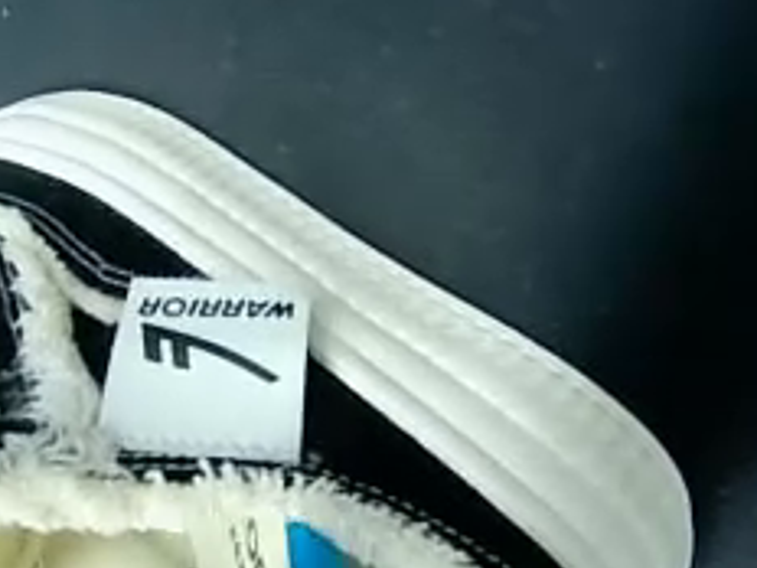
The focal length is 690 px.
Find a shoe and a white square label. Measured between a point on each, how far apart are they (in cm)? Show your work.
Shoe: at (507, 517), depth ≈ 10.5 cm
White square label: at (210, 354), depth ≈ 11.8 cm
Offset across the image ≈ 5.6 cm
Depth offset = 11.8 − 10.5 = 1.3 cm
Distance = √(offset across the image² + depth offset²) = √(5.6² + 1.3²) = 5.7 cm
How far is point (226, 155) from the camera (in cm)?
16.0
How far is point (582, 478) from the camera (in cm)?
10.8
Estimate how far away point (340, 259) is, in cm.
14.2
